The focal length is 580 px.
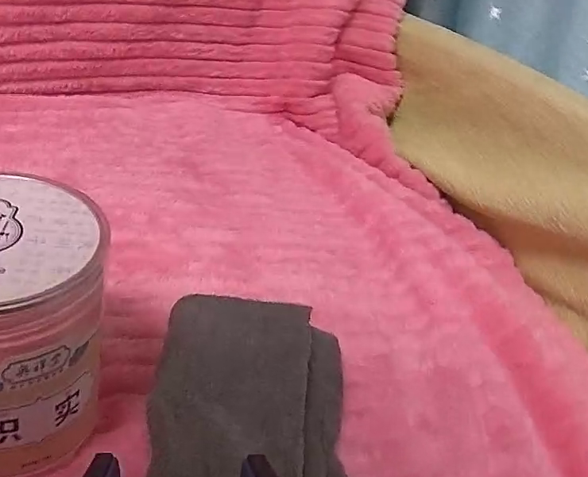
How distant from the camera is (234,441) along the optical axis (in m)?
0.204

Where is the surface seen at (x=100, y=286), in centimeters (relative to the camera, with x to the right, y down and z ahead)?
(-6.8, 1.7, 20.1)

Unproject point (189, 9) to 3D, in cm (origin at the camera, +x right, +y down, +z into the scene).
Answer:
(-9.5, -23.1, 55.6)

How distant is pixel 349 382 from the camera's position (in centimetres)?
27.5

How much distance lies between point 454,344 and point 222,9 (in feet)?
1.366

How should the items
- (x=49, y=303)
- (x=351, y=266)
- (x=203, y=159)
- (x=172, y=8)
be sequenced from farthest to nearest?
(x=172, y=8) → (x=203, y=159) → (x=351, y=266) → (x=49, y=303)

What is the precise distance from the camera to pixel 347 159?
47.8cm

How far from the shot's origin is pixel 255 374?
9.17 inches

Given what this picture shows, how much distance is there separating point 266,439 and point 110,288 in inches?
5.68

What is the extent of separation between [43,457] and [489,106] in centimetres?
41.6

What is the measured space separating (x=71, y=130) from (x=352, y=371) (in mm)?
334

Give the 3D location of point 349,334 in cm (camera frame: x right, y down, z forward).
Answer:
(2.9, 4.9, 30.6)

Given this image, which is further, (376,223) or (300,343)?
(376,223)

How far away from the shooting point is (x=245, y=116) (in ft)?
1.845

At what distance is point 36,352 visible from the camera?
0.177 m

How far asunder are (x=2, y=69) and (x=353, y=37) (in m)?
0.338

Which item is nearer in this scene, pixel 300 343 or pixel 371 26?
pixel 300 343

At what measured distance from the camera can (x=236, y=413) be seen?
21.4 cm

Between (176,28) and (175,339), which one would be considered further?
(176,28)

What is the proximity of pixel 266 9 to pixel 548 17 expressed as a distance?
11.34 inches

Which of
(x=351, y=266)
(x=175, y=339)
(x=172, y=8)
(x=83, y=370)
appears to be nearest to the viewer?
(x=83, y=370)

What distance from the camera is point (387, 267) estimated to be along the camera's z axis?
1.216 ft

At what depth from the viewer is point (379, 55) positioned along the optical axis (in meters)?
0.563
